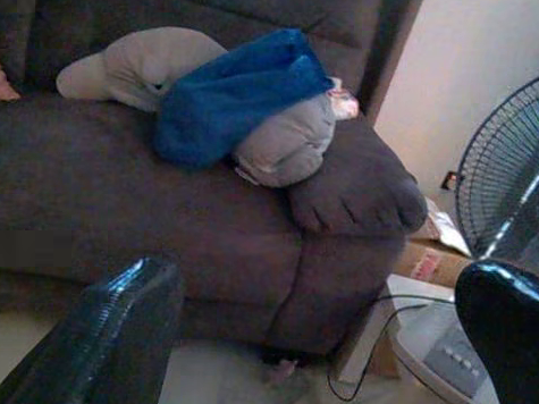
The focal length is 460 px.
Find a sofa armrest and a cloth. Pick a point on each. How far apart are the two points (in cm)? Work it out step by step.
Sofa armrest: pixel (361, 192), depth ≈ 87.7 cm
Cloth: pixel (219, 101), depth ≈ 87.3 cm
Offset across the image ≈ 32.3 cm
Depth offset = 87.7 − 87.3 = 0.4 cm
Distance = √(offset across the image² + depth offset²) = √(32.3² + 0.4²) = 32.3 cm
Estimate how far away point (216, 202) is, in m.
0.888
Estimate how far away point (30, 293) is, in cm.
90.5
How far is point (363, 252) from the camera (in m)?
0.941
